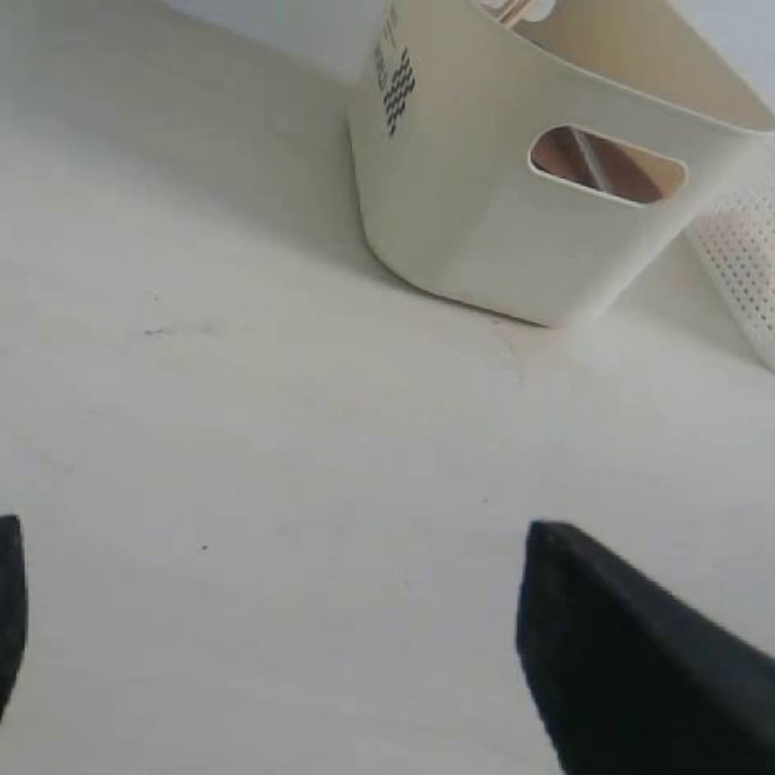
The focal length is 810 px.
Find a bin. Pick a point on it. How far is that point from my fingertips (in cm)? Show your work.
Where the fingertips would meet: at (284, 576), depth ≈ 12.0 cm
Bin: at (491, 217), depth ≈ 41.0 cm
Forward = object depth − fingertip depth = 41.0 − 12.0 = 29.0 cm
Right of the fingertips ≈ 10.8 cm
Down from the fingertips ≈ -10.3 cm
Distance = √(forward² + right² + down²) = √(29.0² + 10.8² + (-10.3)²) = 32.6 cm
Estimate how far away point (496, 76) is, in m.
0.369
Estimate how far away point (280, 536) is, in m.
0.306
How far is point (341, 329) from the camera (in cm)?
40.9
